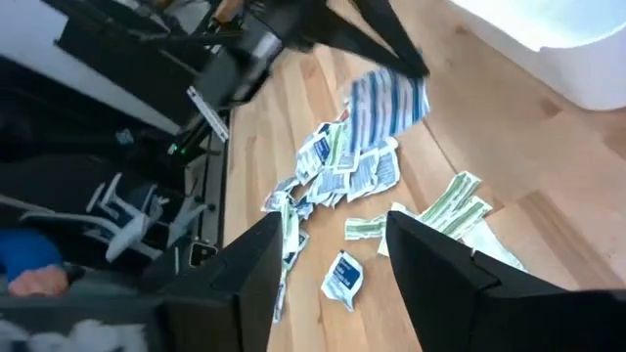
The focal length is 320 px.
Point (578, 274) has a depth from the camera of 7.3 inches.
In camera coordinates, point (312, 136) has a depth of 17.0 inches.
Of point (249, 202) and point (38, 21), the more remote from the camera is point (38, 21).
